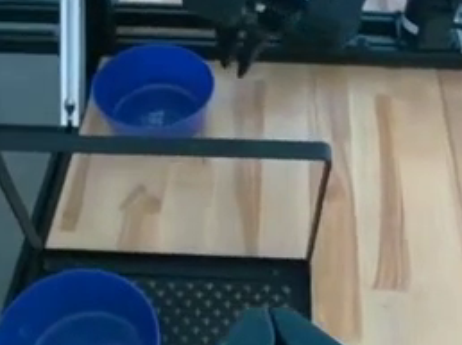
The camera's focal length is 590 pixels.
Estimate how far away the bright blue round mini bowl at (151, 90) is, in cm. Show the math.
True size ≈ 11.9 cm
Edge pixels: (92, 91), (212, 91)
Apparent size = 212 − 92 = 120 px
Distance = focal length × true size / apparent size = 590 × 11.9 / 120 = 58.5 cm
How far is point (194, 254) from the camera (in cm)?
50.8
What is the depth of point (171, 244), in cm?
51.5
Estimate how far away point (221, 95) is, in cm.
62.1
